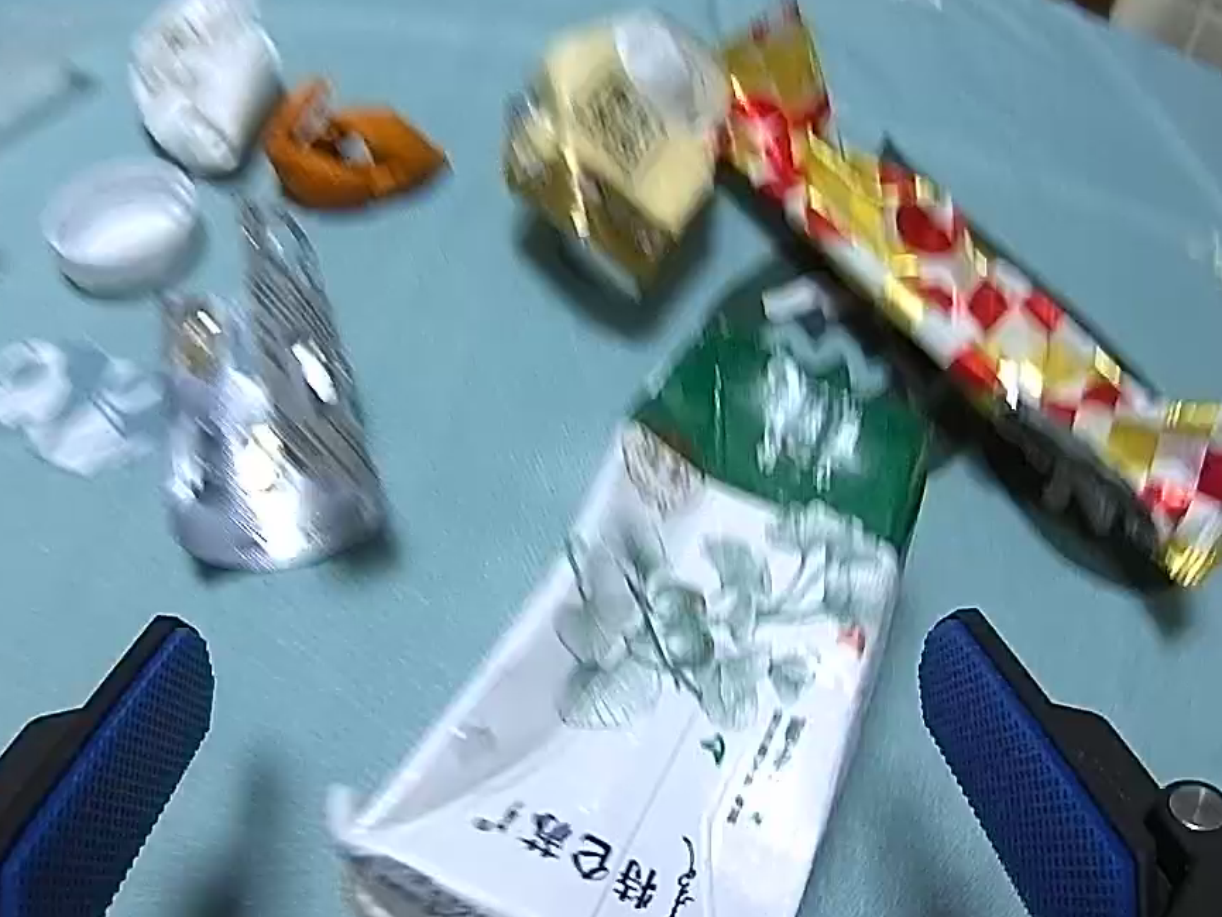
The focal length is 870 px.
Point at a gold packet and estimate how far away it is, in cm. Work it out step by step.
Pixel: (615, 154)
Edge pixels: (529, 85), (711, 198)
Size in pixels = sqrt((711 - 529)**2 + (198 - 85)**2) = 214 px
Actual size ~ 5.3 cm
Distance from the camera = focal length * actual size / size in pixels = 870 * 5.3 / 214 = 21.5 cm
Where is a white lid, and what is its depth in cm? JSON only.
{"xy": [124, 227], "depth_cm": 20.3}
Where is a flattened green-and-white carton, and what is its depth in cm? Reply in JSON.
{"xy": [680, 697], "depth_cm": 11.0}
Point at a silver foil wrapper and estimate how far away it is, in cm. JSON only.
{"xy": [271, 401], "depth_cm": 16.1}
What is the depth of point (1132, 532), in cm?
16.6
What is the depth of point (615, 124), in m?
0.203
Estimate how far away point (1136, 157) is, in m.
0.323
